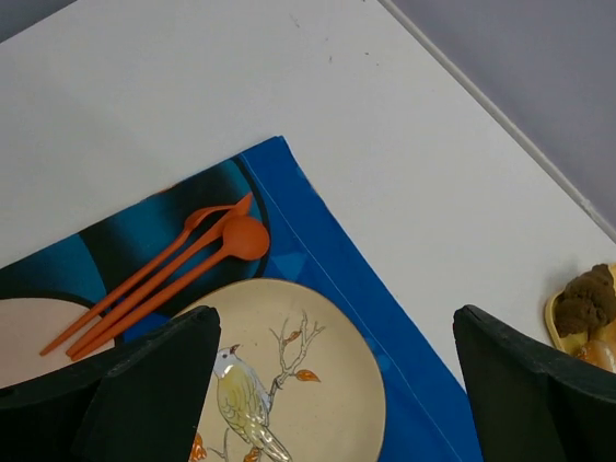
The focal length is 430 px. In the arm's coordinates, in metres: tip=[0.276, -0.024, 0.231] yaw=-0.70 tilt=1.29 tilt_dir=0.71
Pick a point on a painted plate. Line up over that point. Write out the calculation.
Painted plate: at (290, 431)
Going straight down, the gripper lands at: (212, 375)
Offset right in the picture ≈ 0.063 m
Offset up in the picture ≈ -0.039 m
Picture right, in the arm's axes = (cos(yaw), sin(yaw)) = (cos(-0.70), sin(-0.70)) = (0.765, -0.644)
Picture up, in the arm's axes = (-sin(yaw), cos(yaw)) = (0.644, 0.765)
Move = offset right × picture right + offset up × picture up = 0.063 × (0.765, -0.644) + (-0.039) × (0.644, 0.765) = (0.023, -0.070) m
Target = tip + move = (0.276, -0.024) + (0.023, -0.070) = (0.299, -0.094) m
Length of the move = √(0.023² + (-0.070)²) = 0.074 m
Lined up before moving (within 0.02 m)? 0.074 ≥ 0.02, so no
